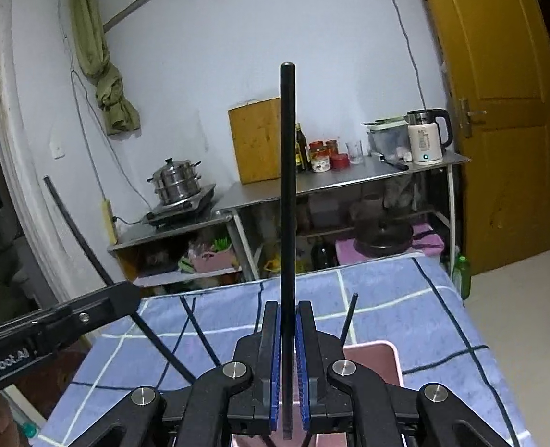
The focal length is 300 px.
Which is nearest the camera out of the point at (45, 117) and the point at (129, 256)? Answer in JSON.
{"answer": "point at (45, 117)"}
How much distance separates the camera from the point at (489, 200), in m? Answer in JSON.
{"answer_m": 1.23}
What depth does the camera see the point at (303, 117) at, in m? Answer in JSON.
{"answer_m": 1.56}
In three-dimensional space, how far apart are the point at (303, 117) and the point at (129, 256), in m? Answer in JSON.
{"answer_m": 1.23}
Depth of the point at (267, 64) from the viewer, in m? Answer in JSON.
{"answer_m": 1.48}
